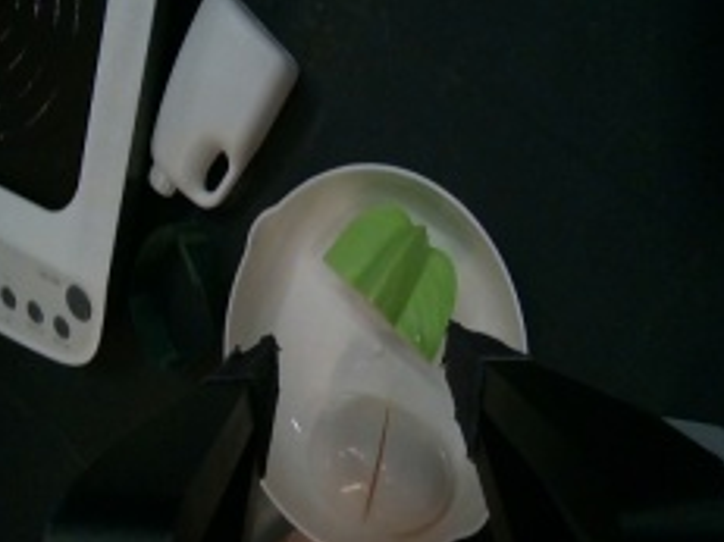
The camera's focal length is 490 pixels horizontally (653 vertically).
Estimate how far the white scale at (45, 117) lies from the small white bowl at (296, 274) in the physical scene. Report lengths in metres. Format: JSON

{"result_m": 0.118}

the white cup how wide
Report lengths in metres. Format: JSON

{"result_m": 0.043}

